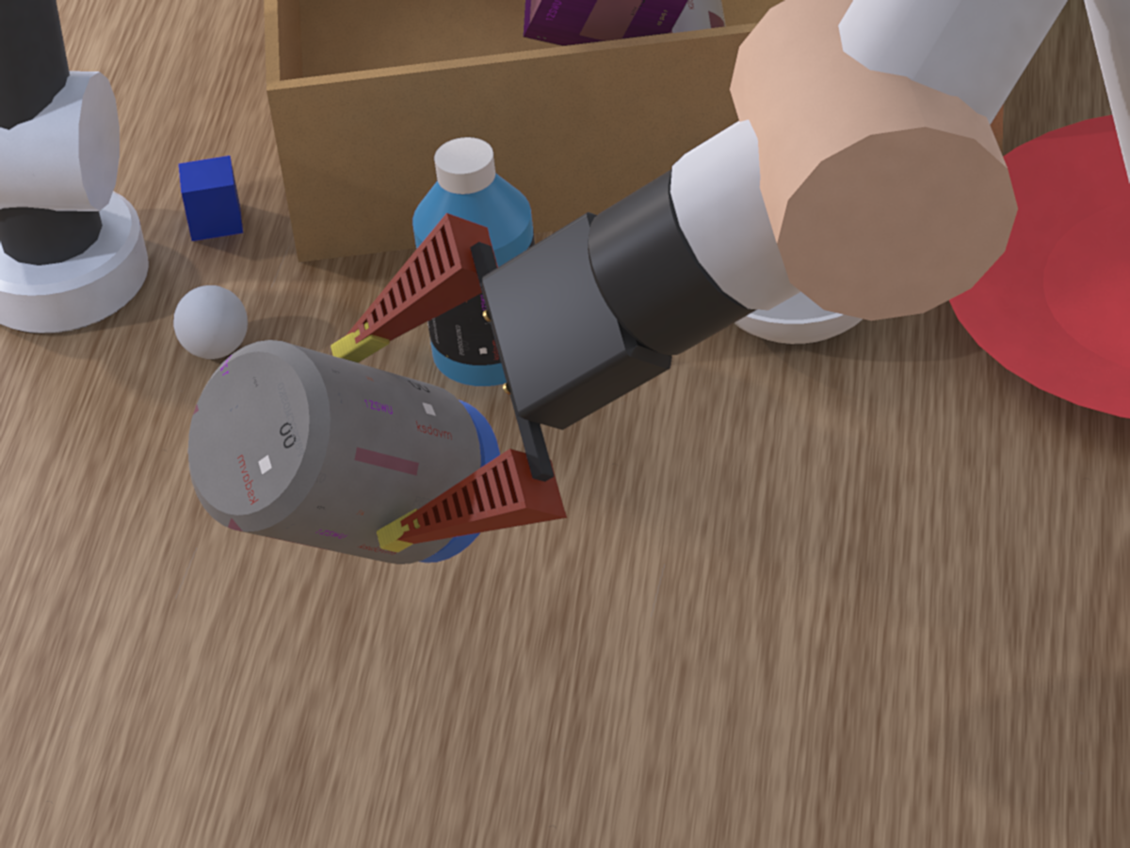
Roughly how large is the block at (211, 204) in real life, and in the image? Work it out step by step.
True size ≈ 4.4 cm
Opposite edges: (204, 159), (216, 236)
Apparent size = √((216 - 204)² + (236 - 159)²) = 78 px
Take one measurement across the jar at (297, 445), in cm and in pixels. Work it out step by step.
True size ≈ 11.4 cm
Opposite edges: (192, 419), (453, 484)
Apparent size = √((453 - 192)² + (484 - 419)²) = 269 px
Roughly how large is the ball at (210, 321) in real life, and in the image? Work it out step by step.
True size ≈ 3.9 cm
Opposite edges: (210, 285), (210, 358)
Apparent size = 358 - 285 = 73 px
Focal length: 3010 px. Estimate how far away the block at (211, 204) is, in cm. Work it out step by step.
Distance = focal length · true size / apparent size = 3010 · 4.4 / 78 = 169.8 cm
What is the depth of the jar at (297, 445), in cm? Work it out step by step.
Distance = focal length · true size / apparent size = 3010 · 11.4 / 269 = 127.6 cm
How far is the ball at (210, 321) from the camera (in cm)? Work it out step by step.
Distance = focal length · true size / apparent size = 3010 · 3.9 / 73 = 160.8 cm
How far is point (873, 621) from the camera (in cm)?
145.7
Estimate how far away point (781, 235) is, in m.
1.106
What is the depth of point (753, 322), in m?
1.575
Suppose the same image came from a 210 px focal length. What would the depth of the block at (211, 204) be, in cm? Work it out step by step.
Distance = focal length · true size / apparent size = 210 · 4.4 / 78 = 11.8 cm
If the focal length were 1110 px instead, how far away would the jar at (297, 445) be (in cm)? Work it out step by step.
Distance = focal length · true size / apparent size = 1110 · 11.4 / 269 = 47.0 cm
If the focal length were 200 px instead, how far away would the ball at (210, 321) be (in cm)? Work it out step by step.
Distance = focal length · true size / apparent size = 200 · 3.9 / 73 = 10.7 cm
